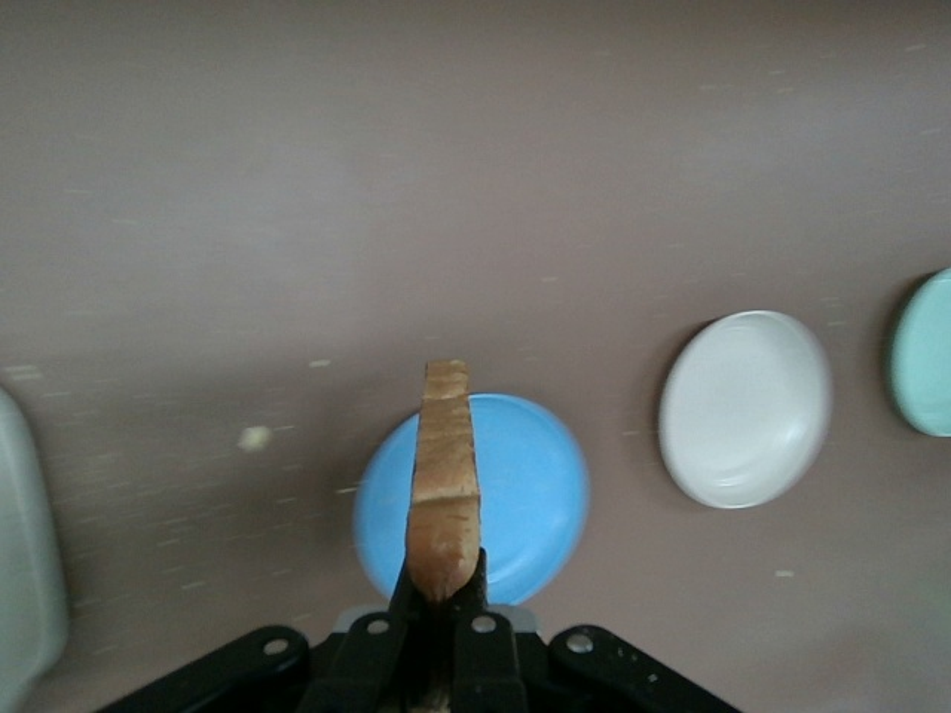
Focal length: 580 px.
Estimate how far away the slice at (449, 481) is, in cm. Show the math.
Physical size ≈ 1.7 cm
Edges: (413, 479), (477, 483)
Apparent size = √((477 − 413)² + (483 − 479)²) = 64 px
Depth = focal length × physical size ÷ apparent size = 580 × 1.7 ÷ 64 = 15.4 cm
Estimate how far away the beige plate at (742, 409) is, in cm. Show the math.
Physical size ≈ 19.8 cm
Edges: (745, 312), (745, 507)
Apparent size = 507 − 312 = 195 px
Depth = focal length × physical size ÷ apparent size = 580 × 19.8 ÷ 195 = 58.9 cm
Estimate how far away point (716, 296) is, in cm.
56.3
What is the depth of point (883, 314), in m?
0.64
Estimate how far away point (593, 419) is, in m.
0.54
